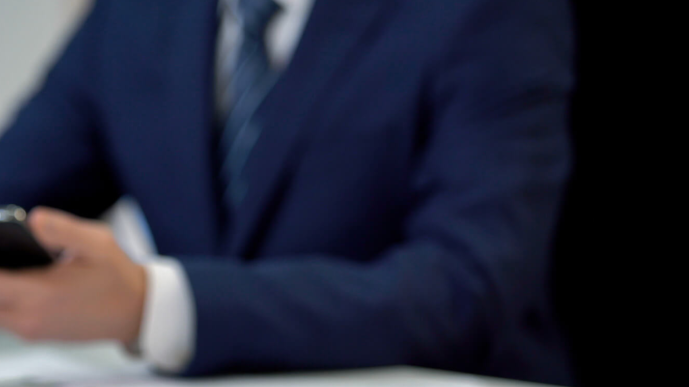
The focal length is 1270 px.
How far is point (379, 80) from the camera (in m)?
1.194
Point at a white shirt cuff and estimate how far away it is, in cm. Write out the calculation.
Location: (167, 316)
Opposite edges: (166, 257), (169, 373)
Size in the image = sqrt((169 - 166)**2 + (373 - 257)**2) = 116 px
Actual size ~ 9.6 cm
Distance = focal length * actual size / size in the image = 1270 * 9.6 / 116 = 105.1 cm
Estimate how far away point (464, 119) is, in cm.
116.8
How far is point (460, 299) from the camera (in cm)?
114.4
